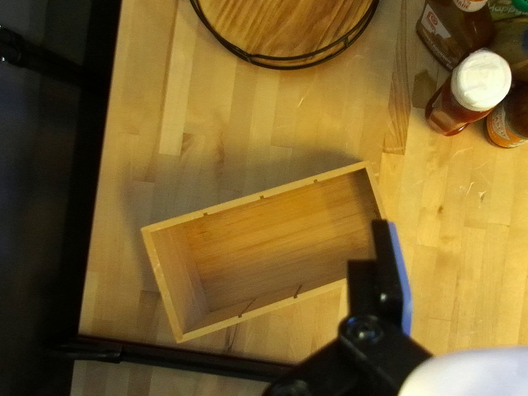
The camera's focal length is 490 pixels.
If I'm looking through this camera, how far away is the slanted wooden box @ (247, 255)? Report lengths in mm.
614
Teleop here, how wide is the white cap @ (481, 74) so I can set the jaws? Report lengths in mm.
58
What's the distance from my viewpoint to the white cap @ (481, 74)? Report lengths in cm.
46.5
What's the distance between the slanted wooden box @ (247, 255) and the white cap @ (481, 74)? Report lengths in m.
0.344
